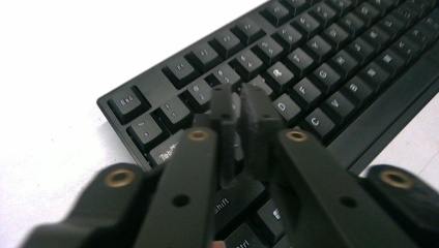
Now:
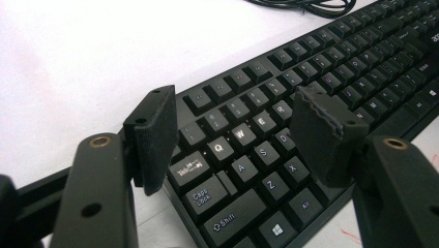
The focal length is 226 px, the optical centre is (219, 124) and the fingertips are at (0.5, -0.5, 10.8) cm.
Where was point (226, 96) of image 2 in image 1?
[211, 63]
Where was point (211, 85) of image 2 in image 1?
[194, 51]
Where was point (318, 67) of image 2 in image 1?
[320, 19]
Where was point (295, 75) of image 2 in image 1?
[293, 31]
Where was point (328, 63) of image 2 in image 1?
[332, 13]
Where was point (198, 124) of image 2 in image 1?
[181, 99]
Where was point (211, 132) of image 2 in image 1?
[196, 106]
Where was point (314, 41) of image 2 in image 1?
out of view
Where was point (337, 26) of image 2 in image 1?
out of view
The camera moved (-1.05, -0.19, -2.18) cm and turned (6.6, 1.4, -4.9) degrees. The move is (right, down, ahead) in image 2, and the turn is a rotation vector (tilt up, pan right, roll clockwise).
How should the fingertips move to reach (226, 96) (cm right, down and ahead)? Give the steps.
In image 1: (211, 63)
Lens distortion: small
With the camera's turn undone = (211, 63) rotated by (-6.6, -1.4, 4.9) degrees = (210, 89)
Parallax in x = 210 - 226 = -16 px
Pixels from centre = 210 - 219 = -9 px
Depth = (focal length * move right - pixels from centre * move ahead) / parallax = (226 * (-1.05) - (-9) * (-2.18)) / (-16) = (-237.3 - 19.62) / (-16) = -256.92 / (-16) = 16.1 cm
Right of the camera = (x - centre x) * depth / focal length = (226 - 219) * 16.1 / 226 = 0.5 cm
Down from the camera = (y - centre y) * depth / focal length = (96 - 124) * 16.1 / 226 = -2.0 cm
Offset = (right, down, depth) - fingertips = (0.5, -2.0, 16.1) - (0.5, -0.5, 10.8) = (0.0, -1.5, 5.3) cm
Between the fingers? no
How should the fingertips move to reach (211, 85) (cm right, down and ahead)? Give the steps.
In image 1: (194, 51)
Lens distortion: small
With the camera's turn undone = (194, 51) rotated by (-6.6, -1.4, 4.9) degrees = (194, 77)
Parallax in x = 194 - 211 = -17 px
Pixels from centre = 194 - 219 = -25 px
Depth = (focal length * move right - pixels from centre * move ahead) / parallax = (226 * (-1.05) - (-25) * (-2.18)) / (-17) = (-237.3 - 54.5) / (-17) = -291.8 / (-17) = 17.2 cm
Right of the camera = (x - centre x) * depth / focal length = (211 - 219) * 17.2 / 226 = -0.6 cm
Down from the camera = (y - centre y) * depth / focal length = (85 - 124) * 17.2 / 226 = -3.0 cm
Offset = (right, down, depth) - fingertips = (-0.6, -3.0, 17.2) - (0.5, -0.5, 10.8) = (-1.1, -2.5, 6.4) cm
Between the fingers? no
